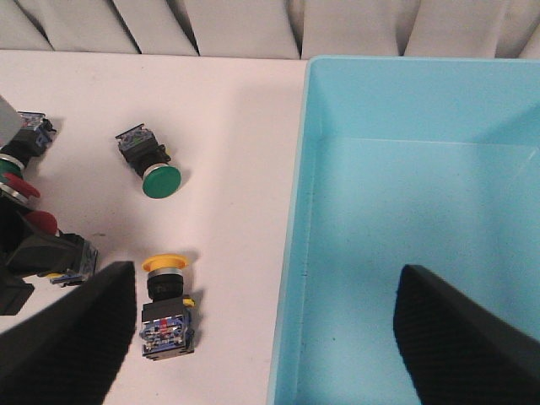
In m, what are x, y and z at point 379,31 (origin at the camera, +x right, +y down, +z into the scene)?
(0.120, -0.173, 0.450)

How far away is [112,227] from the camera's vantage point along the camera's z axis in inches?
15.81

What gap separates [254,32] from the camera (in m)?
0.468

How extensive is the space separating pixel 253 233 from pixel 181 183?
0.095 meters

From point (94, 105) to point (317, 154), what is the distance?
270 mm

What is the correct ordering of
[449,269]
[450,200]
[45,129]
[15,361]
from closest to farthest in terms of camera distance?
1. [15,361]
2. [449,269]
3. [450,200]
4. [45,129]

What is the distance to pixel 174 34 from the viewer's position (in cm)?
48.9

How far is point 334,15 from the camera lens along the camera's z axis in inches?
17.11

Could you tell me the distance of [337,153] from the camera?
1.376 feet

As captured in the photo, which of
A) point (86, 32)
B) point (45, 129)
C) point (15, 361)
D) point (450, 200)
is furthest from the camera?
point (86, 32)

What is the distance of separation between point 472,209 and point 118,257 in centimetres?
32.4

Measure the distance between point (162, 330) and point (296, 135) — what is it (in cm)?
23.6

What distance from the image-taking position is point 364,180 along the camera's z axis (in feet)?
1.314

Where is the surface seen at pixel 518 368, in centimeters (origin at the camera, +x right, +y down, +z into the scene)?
(4.1, 2.8, 6.8)

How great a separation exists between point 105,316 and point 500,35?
48.8 cm

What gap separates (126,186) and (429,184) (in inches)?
11.72

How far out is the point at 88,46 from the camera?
0.534 metres

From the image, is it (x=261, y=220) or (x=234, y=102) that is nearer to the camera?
(x=261, y=220)

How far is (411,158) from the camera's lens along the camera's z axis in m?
0.409

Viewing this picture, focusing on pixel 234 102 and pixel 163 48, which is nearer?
pixel 234 102

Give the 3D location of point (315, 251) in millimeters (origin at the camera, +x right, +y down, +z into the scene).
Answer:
(43, 52, 367)

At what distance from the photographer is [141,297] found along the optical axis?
14.24 inches
